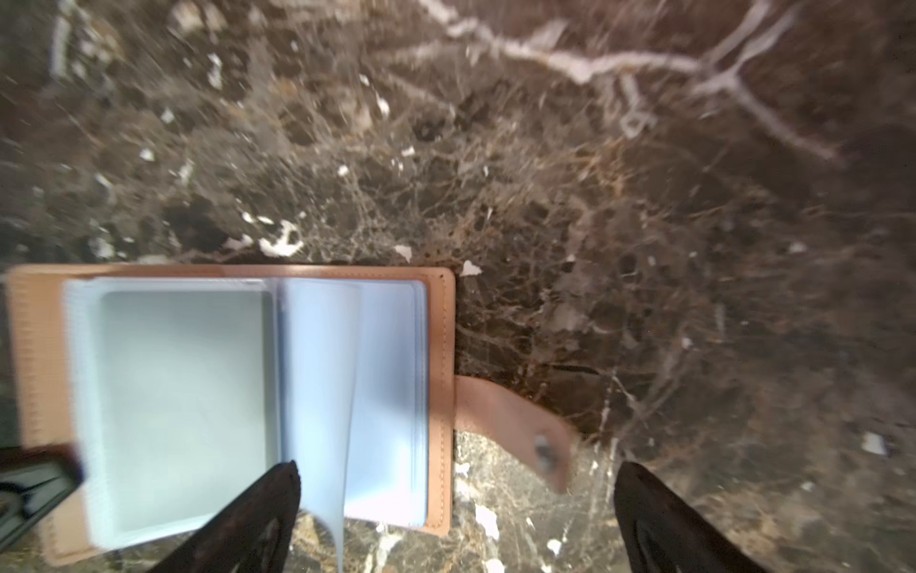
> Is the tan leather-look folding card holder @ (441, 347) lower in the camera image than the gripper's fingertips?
no
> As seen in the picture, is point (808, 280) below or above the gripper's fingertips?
above
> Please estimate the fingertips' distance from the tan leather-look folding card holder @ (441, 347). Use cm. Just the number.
4.6
